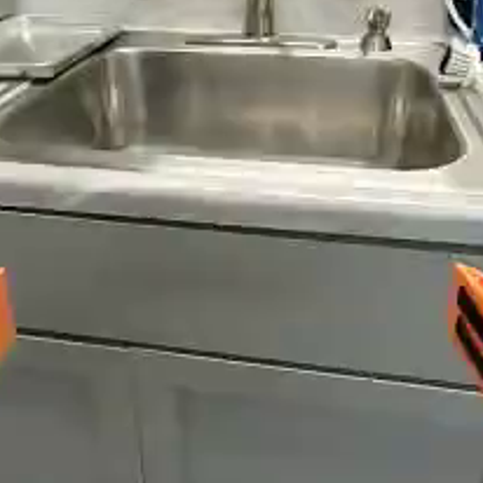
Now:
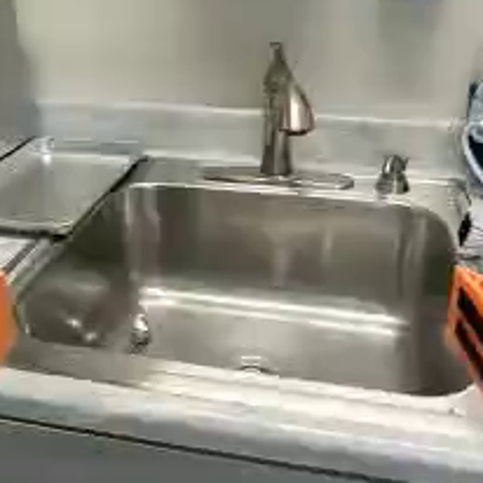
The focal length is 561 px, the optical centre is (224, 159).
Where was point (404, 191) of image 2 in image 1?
[386, 49]
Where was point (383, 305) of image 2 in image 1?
[366, 162]
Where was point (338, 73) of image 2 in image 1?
out of view
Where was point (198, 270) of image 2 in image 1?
[183, 138]
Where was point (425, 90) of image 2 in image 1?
out of view
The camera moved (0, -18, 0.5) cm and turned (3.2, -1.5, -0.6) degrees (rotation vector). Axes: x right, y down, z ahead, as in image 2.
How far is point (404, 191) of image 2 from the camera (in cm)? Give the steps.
Same point in image 1: (386, 49)
Lens distortion: small
With the camera's turn undone = (386, 49) rotated by (-3.2, 1.5, 0.6) degrees = (401, 82)
Shift in y = 82 - 191 = -109 px
Pixels from centre = 82 - 159 = -77 px
Depth = (focal length × move down - pixels from centre × move ahead) / shift = (561 × (-18) - (-77) × 0.5) / (-109) = (-10098 - (-38.5)) / (-109) = -10059.5 / (-109) = 92.3 cm
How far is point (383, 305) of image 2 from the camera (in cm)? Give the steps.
Same point in image 1: (366, 162)
Lens distortion: small
With the camera's turn undone = (366, 162) rotated by (-3.2, 1.5, 0.6) degrees = (382, 195)
Shift in y = 195 - 305 = -110 px
Pixels from centre = 195 - 159 = 36 px
Depth = (focal length × move down - pixels from centre × move ahead) / shift = (561 × (-18) - 36 × 0.5) / (-110) = (-10098 - 18) / (-110) = -10116 / (-110) = 92.0 cm
